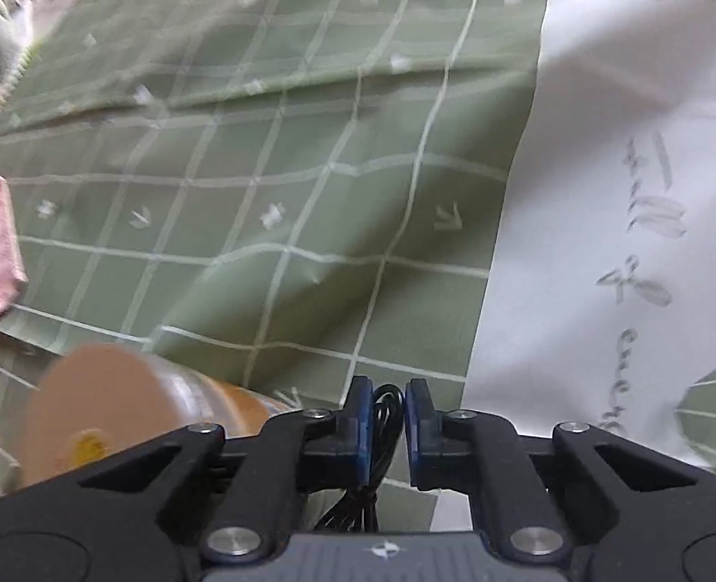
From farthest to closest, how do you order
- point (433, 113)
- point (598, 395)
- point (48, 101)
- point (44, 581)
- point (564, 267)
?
point (48, 101) → point (433, 113) → point (564, 267) → point (598, 395) → point (44, 581)

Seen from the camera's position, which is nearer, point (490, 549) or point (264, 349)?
point (490, 549)

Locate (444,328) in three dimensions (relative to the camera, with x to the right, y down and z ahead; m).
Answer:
(0.037, 0.016, 0.216)

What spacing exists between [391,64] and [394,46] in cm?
2.7

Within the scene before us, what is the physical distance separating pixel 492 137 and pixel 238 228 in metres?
0.136

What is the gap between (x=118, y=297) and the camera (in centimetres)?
27.1

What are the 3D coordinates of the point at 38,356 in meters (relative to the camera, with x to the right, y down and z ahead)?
(-0.196, 0.042, 0.271)

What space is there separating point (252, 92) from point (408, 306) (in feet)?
0.587

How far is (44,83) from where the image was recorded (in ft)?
1.362

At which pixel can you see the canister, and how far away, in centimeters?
(104, 416), 13.1 centimeters

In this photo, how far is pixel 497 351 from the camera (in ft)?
0.674

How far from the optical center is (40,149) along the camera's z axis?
35.9 centimetres

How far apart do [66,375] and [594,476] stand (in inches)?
5.73

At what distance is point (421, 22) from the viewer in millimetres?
292

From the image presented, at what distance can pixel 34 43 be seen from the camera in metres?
0.475

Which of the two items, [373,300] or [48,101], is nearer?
[373,300]

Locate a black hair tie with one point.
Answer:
(383, 427)

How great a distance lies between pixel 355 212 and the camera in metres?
0.225

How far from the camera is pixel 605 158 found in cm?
22.4
